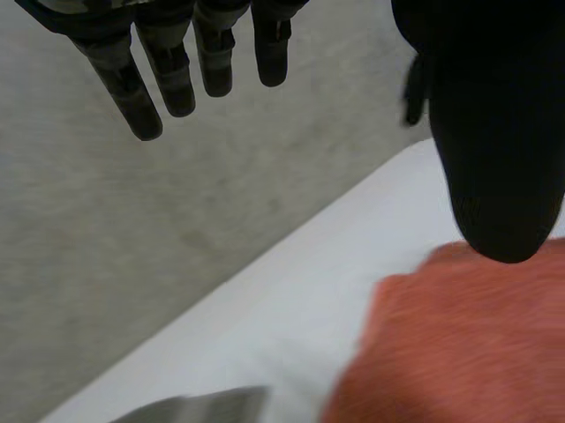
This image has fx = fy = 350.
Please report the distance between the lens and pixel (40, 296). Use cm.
53.8 cm

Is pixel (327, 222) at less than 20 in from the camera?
No

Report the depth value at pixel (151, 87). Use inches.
24.5 in

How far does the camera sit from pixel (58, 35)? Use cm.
56.0 cm

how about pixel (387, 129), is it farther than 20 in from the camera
Yes

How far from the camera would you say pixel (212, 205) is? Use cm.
67.2 cm

